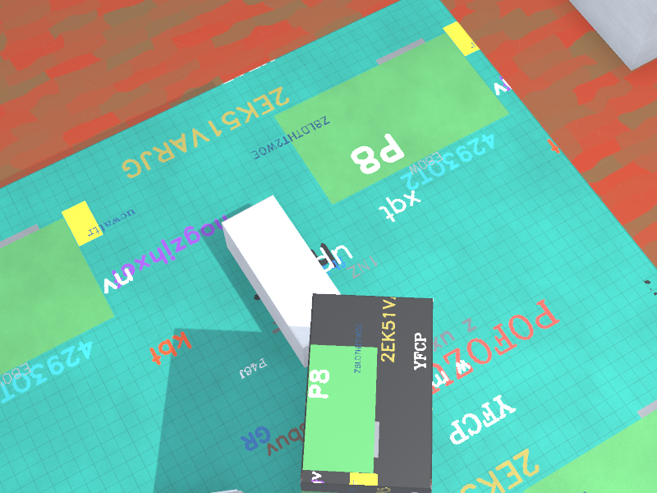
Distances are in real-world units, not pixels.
The distance of pixel (316,447) from pixel (365,445) is about 2cm.
From the lens, pixel (365,445) is about 47cm away.
The range from the camera to the box at (369,395) is 48cm.
Between pixel (170,277) and pixel (316,447), the one closer to the camera is pixel (316,447).
The block at (278,269) is at a depth of 65cm.
